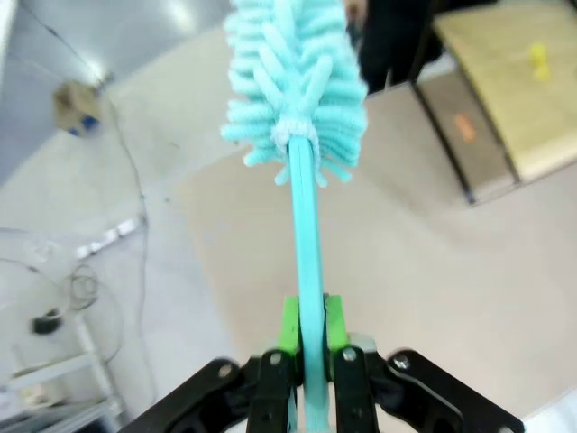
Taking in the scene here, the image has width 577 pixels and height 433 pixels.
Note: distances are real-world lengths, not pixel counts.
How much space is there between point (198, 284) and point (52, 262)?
41.21 inches

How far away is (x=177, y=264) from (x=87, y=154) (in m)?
0.890

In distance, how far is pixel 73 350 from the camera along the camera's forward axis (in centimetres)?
152.5

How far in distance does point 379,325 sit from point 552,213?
1.051ft

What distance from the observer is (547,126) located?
0.253 m

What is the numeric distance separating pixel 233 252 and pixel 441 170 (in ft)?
1.057

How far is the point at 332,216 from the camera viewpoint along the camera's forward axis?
1.472ft

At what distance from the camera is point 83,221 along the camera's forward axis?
1.582 meters

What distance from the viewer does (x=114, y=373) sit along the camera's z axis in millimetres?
1465

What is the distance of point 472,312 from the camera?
0.401m

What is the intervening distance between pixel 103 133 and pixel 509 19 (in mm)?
1903

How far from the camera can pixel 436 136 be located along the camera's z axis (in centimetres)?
43.1

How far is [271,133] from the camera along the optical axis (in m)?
0.133

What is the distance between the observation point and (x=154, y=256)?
1.479m

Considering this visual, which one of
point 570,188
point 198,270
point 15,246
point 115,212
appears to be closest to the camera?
point 570,188

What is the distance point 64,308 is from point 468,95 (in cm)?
209.7

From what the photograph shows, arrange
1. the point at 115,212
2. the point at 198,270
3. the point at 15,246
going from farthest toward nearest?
the point at 15,246 > the point at 115,212 > the point at 198,270

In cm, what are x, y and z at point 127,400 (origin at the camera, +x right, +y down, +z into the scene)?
(-89.1, 97.4, 143.8)

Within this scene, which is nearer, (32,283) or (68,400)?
(68,400)

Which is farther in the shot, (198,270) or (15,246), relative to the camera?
(15,246)

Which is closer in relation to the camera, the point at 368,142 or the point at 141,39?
the point at 368,142

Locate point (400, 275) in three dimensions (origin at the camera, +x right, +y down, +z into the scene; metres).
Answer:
(0.149, 0.073, 0.425)

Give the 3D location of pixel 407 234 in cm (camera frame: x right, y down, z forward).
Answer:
(15.9, 1.8, 42.8)
